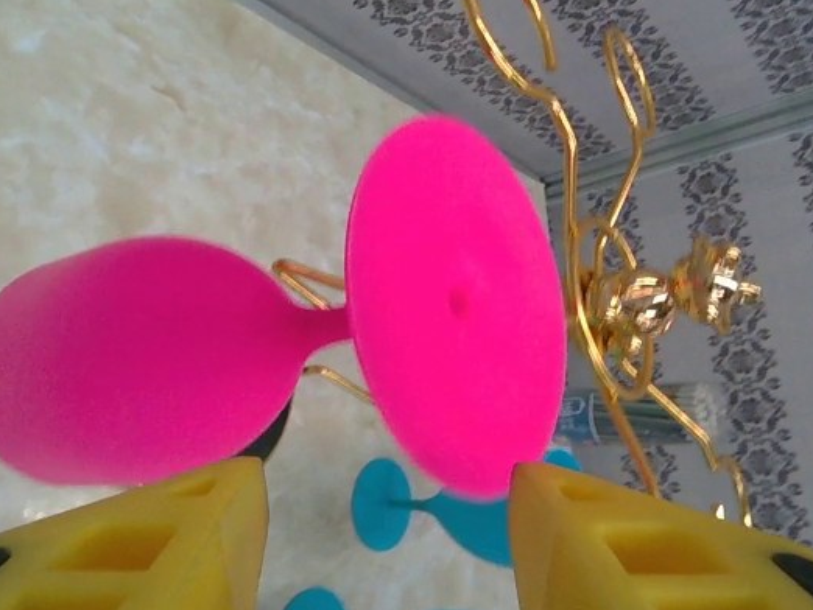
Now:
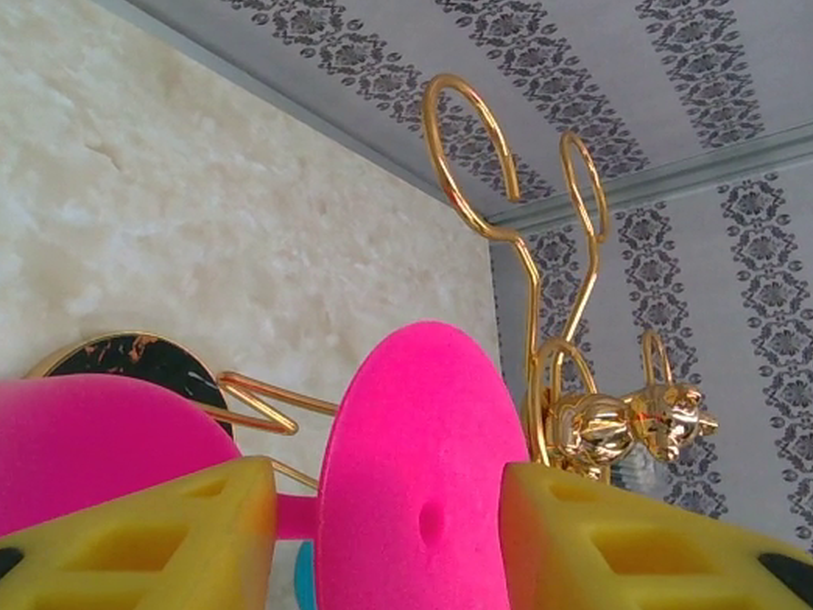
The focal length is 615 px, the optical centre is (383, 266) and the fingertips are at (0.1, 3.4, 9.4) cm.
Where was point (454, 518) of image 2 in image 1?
[485, 297]
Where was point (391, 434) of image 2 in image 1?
[414, 205]
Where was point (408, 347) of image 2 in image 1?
[429, 131]
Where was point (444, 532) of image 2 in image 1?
[475, 308]
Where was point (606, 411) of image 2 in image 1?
[646, 278]
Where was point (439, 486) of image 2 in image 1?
[464, 259]
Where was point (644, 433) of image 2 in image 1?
[683, 298]
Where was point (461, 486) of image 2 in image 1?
[492, 269]
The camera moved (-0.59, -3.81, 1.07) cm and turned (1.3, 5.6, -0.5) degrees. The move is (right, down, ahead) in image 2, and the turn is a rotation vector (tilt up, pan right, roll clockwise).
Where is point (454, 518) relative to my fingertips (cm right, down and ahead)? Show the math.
In image 1: (485, 297)
Lens distortion: small
With the camera's turn undone = (485, 297) rotated by (-1.3, -5.6, 0.5) degrees = (424, 311)
Disparity in y = 311 - 518 = -207 px
Pixels from centre = 311 - 266 = 45 px
Depth = (focal length × move down - pixels from centre × move ahead) / disparity = (615 × (-3.81) - 45 × 1.07) / (-207) = (-2343.15 - 48.15) / (-207) = -2391.3 / (-207) = 11.6 cm
Right of the camera = (x - centre x) × depth / focal length = (454 - 383) × 11.6 / 615 = 1.3 cm
Down from the camera = (y - centre y) × depth / focal length = (518 - 266) × 11.6 / 615 = 4.8 cm
Offset = (right, down, depth) - fingertips = (1.3, 4.8, 11.6) - (0.1, 3.4, 9.4) = (1.2, 1.4, 2.2) cm
Between the fingers? no
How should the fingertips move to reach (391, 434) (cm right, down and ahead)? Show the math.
In image 1: (414, 205)
Lens distortion: small
With the camera's turn undone = (414, 205) rotated by (-1.3, -5.6, 0.5) degrees = (354, 219)
Disparity in y = 219 - 434 = -215 px
Pixels from centre = 219 - 266 = -47 px
Depth = (focal length × move down - pixels from centre × move ahead) / disparity = (615 × (-3.81) - (-47) × 1.07) / (-215) = (-2343.15 - (-50.29)) / (-215) = -2292.86 / (-215) = 10.7 cm
Right of the camera = (x - centre x) × depth / focal length = (391 - 383) × 10.7 / 615 = 0.1 cm
Down from the camera = (y - centre y) × depth / focal length = (434 - 266) × 10.7 / 615 = 2.9 cm
Offset = (right, down, depth) - fingertips = (0.1, 2.9, 10.7) - (0.1, 3.4, 9.4) = (0.0, -0.5, 1.3) cm
Between the fingers? maybe
